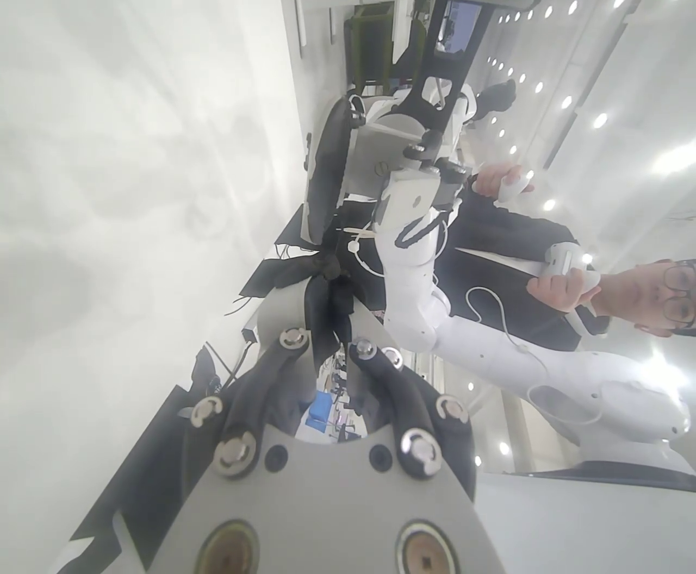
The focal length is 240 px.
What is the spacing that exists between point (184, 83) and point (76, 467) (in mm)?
353

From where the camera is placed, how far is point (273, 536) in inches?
1.82

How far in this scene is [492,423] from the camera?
398.0 centimetres

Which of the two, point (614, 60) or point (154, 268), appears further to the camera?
point (614, 60)

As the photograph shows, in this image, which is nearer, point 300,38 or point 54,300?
point 54,300

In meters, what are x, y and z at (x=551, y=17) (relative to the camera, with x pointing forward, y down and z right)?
(4.322, -4.781, 3.875)

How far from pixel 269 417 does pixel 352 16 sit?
11.411 ft

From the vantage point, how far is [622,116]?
3.570 m

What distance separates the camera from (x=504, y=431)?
3875mm

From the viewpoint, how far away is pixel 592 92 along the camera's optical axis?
13.025 feet

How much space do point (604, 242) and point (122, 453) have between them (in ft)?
19.024

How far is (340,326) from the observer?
11.6cm

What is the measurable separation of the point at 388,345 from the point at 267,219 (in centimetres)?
37.2

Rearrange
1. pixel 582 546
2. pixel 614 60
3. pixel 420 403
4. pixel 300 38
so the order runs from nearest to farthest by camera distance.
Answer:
pixel 420 403 → pixel 582 546 → pixel 300 38 → pixel 614 60

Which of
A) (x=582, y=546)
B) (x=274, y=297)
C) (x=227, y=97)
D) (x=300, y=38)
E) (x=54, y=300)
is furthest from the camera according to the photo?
(x=300, y=38)

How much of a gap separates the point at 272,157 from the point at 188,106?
166mm

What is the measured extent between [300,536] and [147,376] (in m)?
0.271

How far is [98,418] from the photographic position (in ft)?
0.674

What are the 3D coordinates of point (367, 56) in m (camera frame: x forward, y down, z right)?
(2.415, -2.283, 0.329)

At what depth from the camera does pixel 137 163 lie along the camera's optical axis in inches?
8.19

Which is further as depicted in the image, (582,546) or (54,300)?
(582,546)

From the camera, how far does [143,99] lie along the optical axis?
20.6 centimetres

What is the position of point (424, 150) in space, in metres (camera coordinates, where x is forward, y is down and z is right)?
(0.130, -0.072, 0.048)
